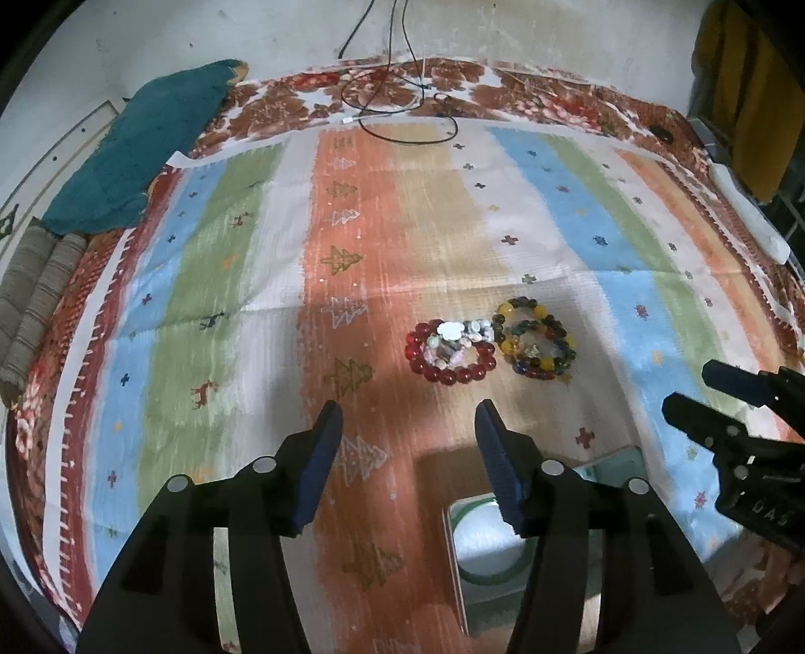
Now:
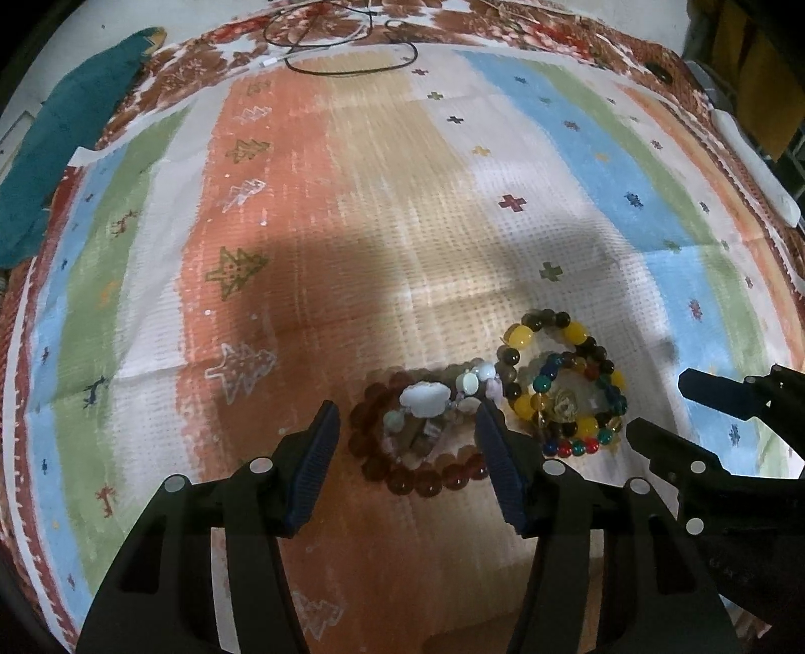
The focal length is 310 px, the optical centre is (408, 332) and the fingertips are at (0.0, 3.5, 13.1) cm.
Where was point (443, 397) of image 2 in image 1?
[460, 329]
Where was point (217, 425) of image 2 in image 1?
[323, 339]
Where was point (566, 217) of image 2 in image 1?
[543, 249]
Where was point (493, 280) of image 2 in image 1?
[492, 280]
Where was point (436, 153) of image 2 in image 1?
[465, 207]
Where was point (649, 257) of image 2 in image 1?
[599, 273]
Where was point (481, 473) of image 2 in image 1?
[479, 376]
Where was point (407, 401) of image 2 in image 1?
[441, 330]
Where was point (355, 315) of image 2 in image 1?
[414, 290]
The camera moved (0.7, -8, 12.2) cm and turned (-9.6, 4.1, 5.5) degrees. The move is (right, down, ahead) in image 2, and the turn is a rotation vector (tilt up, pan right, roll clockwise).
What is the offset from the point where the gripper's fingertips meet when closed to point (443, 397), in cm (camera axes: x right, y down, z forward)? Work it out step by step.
In image 1: (460, 329)
Lens distortion: small
Without the rotation = (460, 329) rotated by (9.6, -4.1, -5.5) degrees = (435, 273)
Disparity in y = 273 - 397 = -124 px
Pixels from centre = 273 - 332 = -59 px
Depth = (focal length * move down - pixels from centre * move ahead) / disparity = (310 * (-8) - (-59) * 12.2) / (-124) = (-2480 - (-719.8)) / (-124) = -1760.2 / (-124) = 14.2 cm
Right of the camera ≈ 1.7 cm
Down from the camera ≈ 3.1 cm
From the fingertips = (right, down, depth) - fingertips = (1.7, 3.1, 14.2) - (0.0, 3.5, 13.1) = (1.7, -0.4, 1.1) cm
Between the fingers? maybe
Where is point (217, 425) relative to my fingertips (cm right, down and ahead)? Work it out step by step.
In image 1: (323, 339)
Lens distortion: too large to triangulate
Depth ≈ 13.6 cm
Right of the camera ≈ -10.1 cm
Down from the camera ≈ 4.9 cm
From the fingertips = (right, down, depth) - fingertips = (-10.1, 4.9, 13.6) - (0.0, 3.5, 13.1) = (-10.1, 1.4, 0.5) cm
Between the fingers? no
